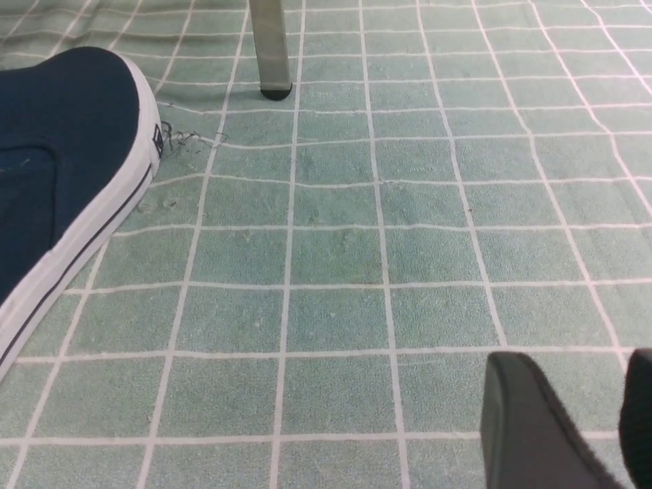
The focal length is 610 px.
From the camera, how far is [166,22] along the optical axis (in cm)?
56.2

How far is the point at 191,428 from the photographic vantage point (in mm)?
257

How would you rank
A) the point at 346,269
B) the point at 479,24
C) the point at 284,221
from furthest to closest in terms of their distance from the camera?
the point at 479,24 → the point at 284,221 → the point at 346,269

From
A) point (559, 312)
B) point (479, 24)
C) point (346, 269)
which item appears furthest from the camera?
point (479, 24)

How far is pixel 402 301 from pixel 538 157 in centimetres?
15.0

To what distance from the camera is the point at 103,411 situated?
26.5cm

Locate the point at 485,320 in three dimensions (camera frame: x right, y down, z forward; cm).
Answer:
(7.6, 3.6, 29.1)

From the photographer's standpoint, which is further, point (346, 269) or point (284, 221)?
point (284, 221)

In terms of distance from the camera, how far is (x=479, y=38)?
50.6 centimetres

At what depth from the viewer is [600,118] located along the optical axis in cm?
41.3

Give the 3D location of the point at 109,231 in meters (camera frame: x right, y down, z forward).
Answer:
(-0.120, -0.007, 0.344)

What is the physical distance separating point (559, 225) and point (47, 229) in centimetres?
26.7

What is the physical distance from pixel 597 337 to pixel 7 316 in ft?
0.873

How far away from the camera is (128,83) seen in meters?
0.372

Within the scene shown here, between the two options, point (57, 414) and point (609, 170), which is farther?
point (609, 170)

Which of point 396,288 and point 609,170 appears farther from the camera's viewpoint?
point 609,170

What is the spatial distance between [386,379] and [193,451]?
3.40 inches

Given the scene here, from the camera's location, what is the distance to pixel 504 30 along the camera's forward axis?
0.514 m

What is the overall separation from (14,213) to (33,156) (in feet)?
0.120

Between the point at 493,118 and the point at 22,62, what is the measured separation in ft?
1.235

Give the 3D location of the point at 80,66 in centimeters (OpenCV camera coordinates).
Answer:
(-14.7, -10.7, 37.4)

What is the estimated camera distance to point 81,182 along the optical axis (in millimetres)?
326

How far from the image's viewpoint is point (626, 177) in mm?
366
